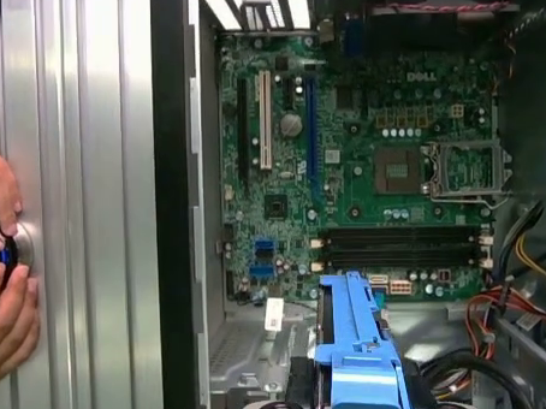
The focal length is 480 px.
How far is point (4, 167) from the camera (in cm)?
44.1
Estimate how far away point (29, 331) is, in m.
0.446
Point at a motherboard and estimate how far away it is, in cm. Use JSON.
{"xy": [365, 161], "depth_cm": 43.1}
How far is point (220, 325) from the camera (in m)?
0.431
